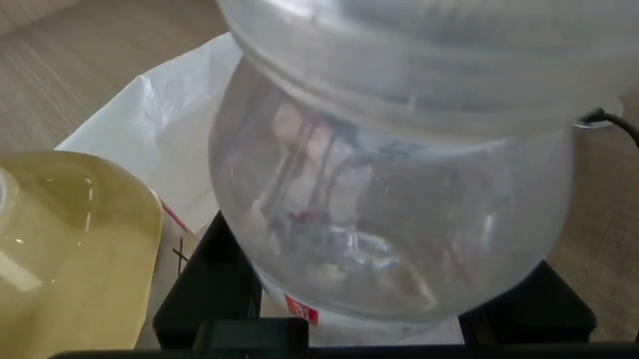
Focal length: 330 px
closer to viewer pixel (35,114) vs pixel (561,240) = pixel (561,240)
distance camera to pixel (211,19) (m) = 0.411
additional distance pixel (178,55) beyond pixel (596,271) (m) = 0.190
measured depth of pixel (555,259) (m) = 0.184
